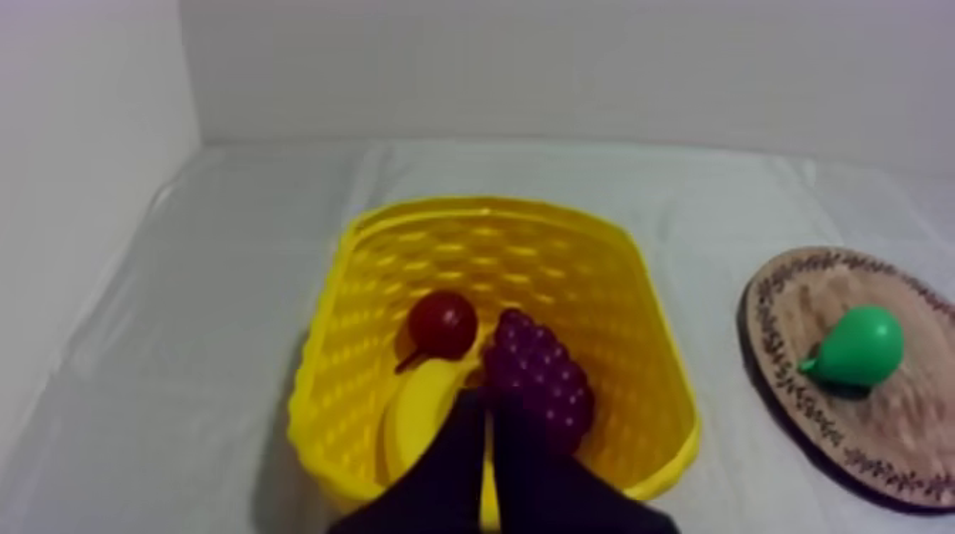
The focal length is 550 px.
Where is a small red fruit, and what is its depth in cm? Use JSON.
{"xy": [442, 325], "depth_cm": 36.6}
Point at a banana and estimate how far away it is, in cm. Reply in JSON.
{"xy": [418, 413], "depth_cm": 32.8}
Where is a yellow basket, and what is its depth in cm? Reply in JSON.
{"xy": [483, 210], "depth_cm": 37.4}
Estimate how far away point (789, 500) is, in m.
0.295
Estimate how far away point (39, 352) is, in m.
0.350
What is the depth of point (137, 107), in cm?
50.7
